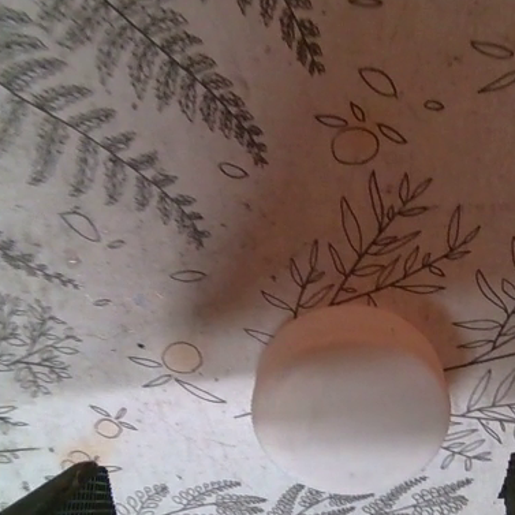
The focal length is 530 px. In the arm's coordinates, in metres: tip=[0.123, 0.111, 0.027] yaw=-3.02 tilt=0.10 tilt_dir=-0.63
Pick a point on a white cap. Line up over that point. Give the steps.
White cap: at (351, 398)
Spot straight below the gripper: (313, 441)
Gap right in the picture ~ 0.007 m
Gap up in the picture ~ 0.010 m
Picture right, in the arm's axes = (cos(yaw), sin(yaw)) = (cos(-3.02), sin(-3.02)) = (-0.993, -0.121)
Picture up, in the arm's axes = (-sin(yaw), cos(yaw)) = (0.121, -0.993)
Move = gap right * picture right + gap up * picture up = 0.007 * (-0.993, -0.121) + 0.010 * (0.121, -0.993) = (-0.006, -0.011) m
Target = tip + move = (0.123, 0.111) + (-0.006, -0.011) = (0.117, 0.100) m
Length of the move = sqrt((-0.006)**2 + (-0.011)**2) = 0.013 m
Already lined up (within 0.02 m)? 0.013 < 0.02, so yes
